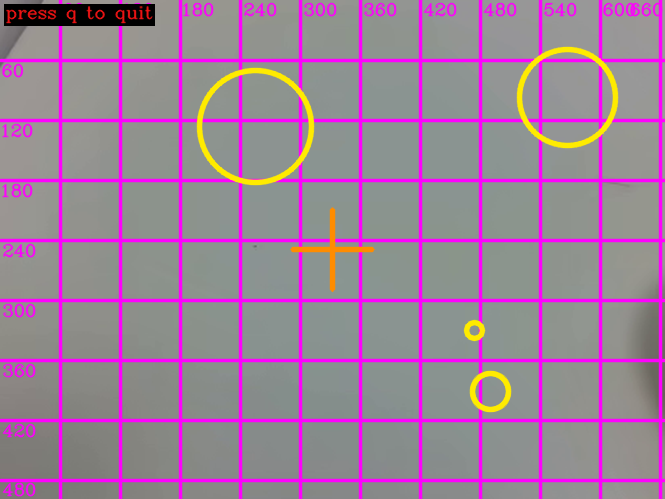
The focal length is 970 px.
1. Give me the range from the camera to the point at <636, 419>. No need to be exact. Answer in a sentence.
Seen from the camera, the point at <636, 419> lies at a depth of 304 mm.
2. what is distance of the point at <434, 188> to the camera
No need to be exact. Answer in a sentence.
The range from the camera to the point at <434, 188> is 348 mm.
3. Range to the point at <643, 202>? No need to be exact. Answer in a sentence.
The camera's distance to the point at <643, 202> comes out to 349 mm.
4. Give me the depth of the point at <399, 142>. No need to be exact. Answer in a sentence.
From where the picture was taken, the point at <399, 142> is about 358 mm away.
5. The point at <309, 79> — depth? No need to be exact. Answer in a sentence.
The point at <309, 79> sits 372 mm from the camera.
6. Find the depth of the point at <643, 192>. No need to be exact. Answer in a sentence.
Seen from the camera, the point at <643, 192> lies at a depth of 351 mm.
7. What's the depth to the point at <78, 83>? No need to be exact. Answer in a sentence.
The camera sees the point at <78, 83> at a depth of 368 mm.
